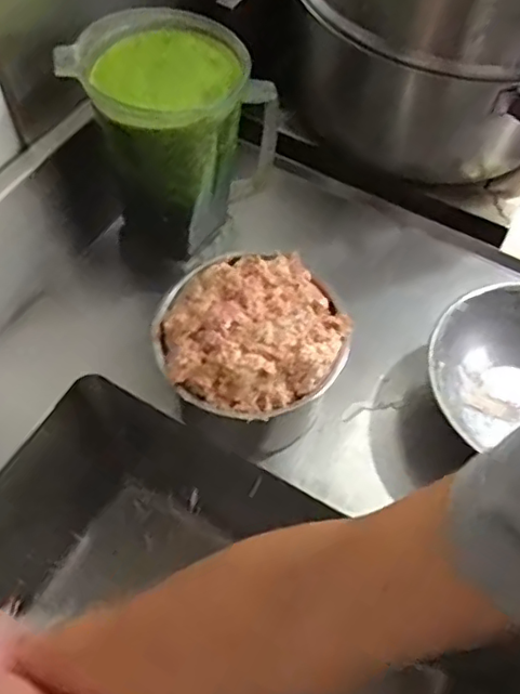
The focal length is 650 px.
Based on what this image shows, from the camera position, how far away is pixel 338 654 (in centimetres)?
34.3

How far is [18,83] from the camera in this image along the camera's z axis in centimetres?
58.1

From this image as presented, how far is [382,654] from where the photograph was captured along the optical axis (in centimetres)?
33.4

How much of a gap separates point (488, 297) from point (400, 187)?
9.04 inches

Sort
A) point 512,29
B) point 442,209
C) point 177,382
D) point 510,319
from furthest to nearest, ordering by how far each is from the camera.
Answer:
point 442,209 → point 510,319 → point 512,29 → point 177,382

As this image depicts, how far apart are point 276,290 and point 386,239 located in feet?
0.956

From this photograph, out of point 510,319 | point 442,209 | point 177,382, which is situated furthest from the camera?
point 442,209

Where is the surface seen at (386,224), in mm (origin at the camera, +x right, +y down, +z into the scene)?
(166, -161, 843)

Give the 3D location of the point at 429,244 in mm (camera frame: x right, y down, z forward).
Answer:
(216, -131, 818)

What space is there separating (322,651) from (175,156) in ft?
1.504

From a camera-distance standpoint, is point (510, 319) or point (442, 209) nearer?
point (510, 319)

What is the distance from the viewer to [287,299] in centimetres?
58.8

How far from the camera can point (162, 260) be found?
29.45 inches

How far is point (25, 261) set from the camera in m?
0.817

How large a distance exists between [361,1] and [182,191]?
0.977 ft

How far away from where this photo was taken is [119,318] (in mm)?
849

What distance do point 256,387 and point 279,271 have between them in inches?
4.68

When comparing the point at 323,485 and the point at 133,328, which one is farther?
the point at 133,328

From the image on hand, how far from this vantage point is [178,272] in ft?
2.409

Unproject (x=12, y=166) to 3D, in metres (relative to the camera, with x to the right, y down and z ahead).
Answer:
(-0.241, -0.176, 0.621)

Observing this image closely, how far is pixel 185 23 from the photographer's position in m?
0.593

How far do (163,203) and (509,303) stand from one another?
386mm

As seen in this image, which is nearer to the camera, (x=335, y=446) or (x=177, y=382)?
(x=177, y=382)
